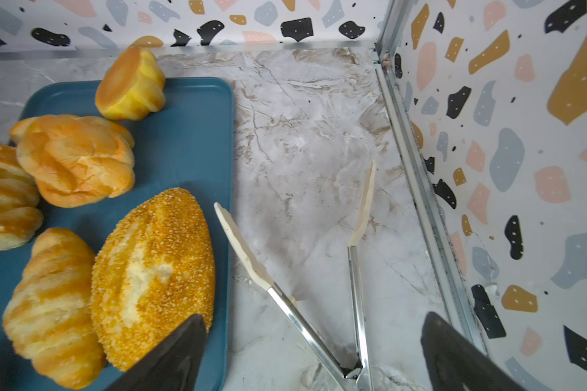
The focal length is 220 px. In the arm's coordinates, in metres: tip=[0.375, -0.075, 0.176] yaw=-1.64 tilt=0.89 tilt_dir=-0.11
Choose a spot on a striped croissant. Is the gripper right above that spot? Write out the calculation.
Striped croissant: pixel (56, 342)
Going straight down, the gripper lands at: (304, 313)
Offset right in the image ≈ -0.202 m
Offset up in the image ≈ -0.017 m
Image right, in the arm's axes = (cos(yaw), sin(yaw)) = (cos(-1.64), sin(-1.64)) = (-0.069, -0.998)
Image up, in the arm's axes = (-sin(yaw), cos(yaw)) = (0.998, -0.069)
Move = offset right × image right + offset up × image up = -0.202 × (-0.069, -0.998) + (-0.017) × (0.998, -0.069) = (-0.003, 0.203) m
Target = tip + move = (0.375, -0.075) + (-0.003, 0.203) = (0.372, 0.128) m
Length of the move = √((-0.003)² + 0.203²) = 0.203 m
Lined up (within 0.02 m)? 0.203 ≥ 0.02, so no
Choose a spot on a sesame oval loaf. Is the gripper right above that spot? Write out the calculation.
Sesame oval loaf: pixel (153, 269)
Going straight down, the gripper lands at: (304, 313)
Offset right in the image ≈ -0.129 m
Offset up in the image ≈ 0.035 m
Image right, in the arm's axes = (cos(yaw), sin(yaw)) = (cos(-1.64), sin(-1.64)) = (-0.069, -0.998)
Image up, in the arm's axes = (-sin(yaw), cos(yaw)) = (0.998, -0.069)
Move = offset right × image right + offset up × image up = -0.129 × (-0.069, -0.998) + 0.035 × (0.998, -0.069) = (0.044, 0.126) m
Target = tip + move = (0.375, -0.075) + (0.044, 0.126) = (0.419, 0.051) m
Length of the move = √(0.044² + 0.126²) = 0.133 m
Lined up (within 0.02 m)? 0.133 ≥ 0.02, so no
